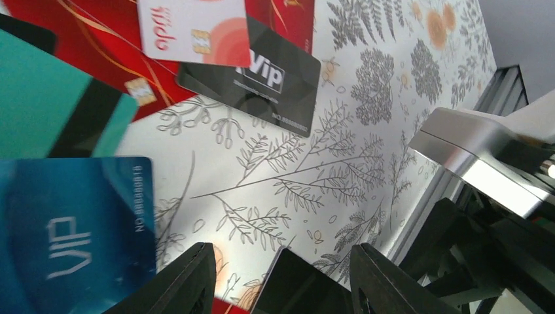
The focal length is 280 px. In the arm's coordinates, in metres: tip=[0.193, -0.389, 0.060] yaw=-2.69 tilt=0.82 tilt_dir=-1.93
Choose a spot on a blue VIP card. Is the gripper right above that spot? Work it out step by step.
Blue VIP card: at (78, 241)
Where the gripper would land: (215, 235)
Offset right in the picture ≈ -0.056 m
Offset up in the picture ≈ 0.005 m (measured parallel to the ground, though from here the point appears below the landing spot)
Picture right, in the arm's axes = (cos(yaw), sin(yaw)) = (cos(-2.69), sin(-2.69)) = (-0.900, -0.436)
Picture up, in the arm's axes = (-sin(yaw), cos(yaw)) = (0.436, -0.900)
Move = offset right × picture right + offset up × picture up = -0.056 × (-0.900, -0.436) + 0.005 × (0.436, -0.900) = (0.053, 0.020) m
Goal = tip + move = (0.193, -0.389) + (0.053, 0.020) = (0.246, -0.369) m
Distance to move = √(0.053² + 0.020²) = 0.057 m
Lined up (within 0.02 m)? 0.057 ≥ 0.02, so no
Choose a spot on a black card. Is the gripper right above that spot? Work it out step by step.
Black card: at (268, 89)
Where the gripper would land: (215, 235)
Offset right in the picture ≈ 0.030 m
Offset up in the picture ≈ 0.079 m
Picture right, in the arm's axes = (cos(yaw), sin(yaw)) = (cos(-2.69), sin(-2.69)) = (-0.900, -0.436)
Picture up, in the arm's axes = (-sin(yaw), cos(yaw)) = (0.436, -0.900)
Move = offset right × picture right + offset up × picture up = 0.030 × (-0.900, -0.436) + 0.079 × (0.436, -0.900) = (0.007, -0.084) m
Goal = tip + move = (0.193, -0.389) + (0.007, -0.084) = (0.200, -0.473) m
Distance to move = √(0.007² + (-0.084)²) = 0.084 m
Lined up (within 0.02 m)? 0.084 ≥ 0.02, so no
